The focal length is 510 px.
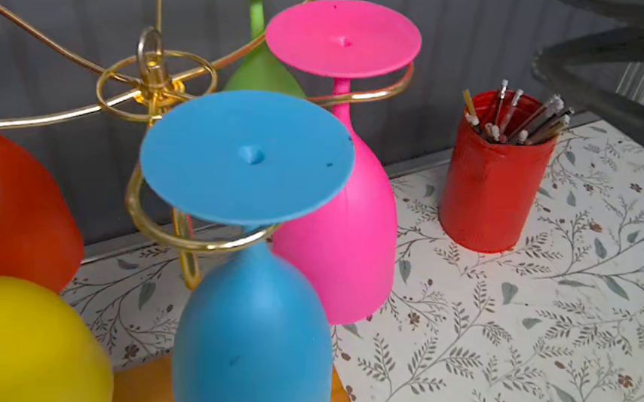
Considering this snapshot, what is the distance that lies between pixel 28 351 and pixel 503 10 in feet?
2.048

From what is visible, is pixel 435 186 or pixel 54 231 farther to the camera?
pixel 435 186

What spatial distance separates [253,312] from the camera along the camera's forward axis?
0.219 metres

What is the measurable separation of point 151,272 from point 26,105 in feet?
0.662

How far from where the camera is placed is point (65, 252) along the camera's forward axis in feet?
1.096

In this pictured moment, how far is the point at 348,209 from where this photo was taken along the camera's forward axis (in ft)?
0.930

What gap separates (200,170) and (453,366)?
410 millimetres

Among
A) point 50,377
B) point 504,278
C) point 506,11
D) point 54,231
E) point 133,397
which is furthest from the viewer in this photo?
point 506,11

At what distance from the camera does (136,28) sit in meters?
0.484

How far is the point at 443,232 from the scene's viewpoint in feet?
2.068

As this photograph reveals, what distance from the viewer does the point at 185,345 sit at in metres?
0.236

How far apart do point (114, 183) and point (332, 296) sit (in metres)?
0.373

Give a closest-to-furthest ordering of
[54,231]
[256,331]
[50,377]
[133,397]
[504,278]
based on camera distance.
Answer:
1. [256,331]
2. [50,377]
3. [54,231]
4. [133,397]
5. [504,278]

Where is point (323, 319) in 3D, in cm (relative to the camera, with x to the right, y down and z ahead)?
(0.2, 5.2, 24.8)

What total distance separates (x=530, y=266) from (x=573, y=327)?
0.080 metres

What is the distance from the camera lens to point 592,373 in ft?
1.671

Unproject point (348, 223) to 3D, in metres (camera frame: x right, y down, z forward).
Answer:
(0.016, 0.011, 0.286)

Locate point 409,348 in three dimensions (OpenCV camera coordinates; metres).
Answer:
(0.091, 0.138, 0.523)

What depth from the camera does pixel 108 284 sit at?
1.848ft

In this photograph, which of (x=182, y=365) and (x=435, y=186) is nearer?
(x=182, y=365)

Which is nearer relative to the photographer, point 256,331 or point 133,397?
point 256,331

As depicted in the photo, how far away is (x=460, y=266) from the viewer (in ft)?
1.952

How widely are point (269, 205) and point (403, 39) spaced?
12.4 centimetres
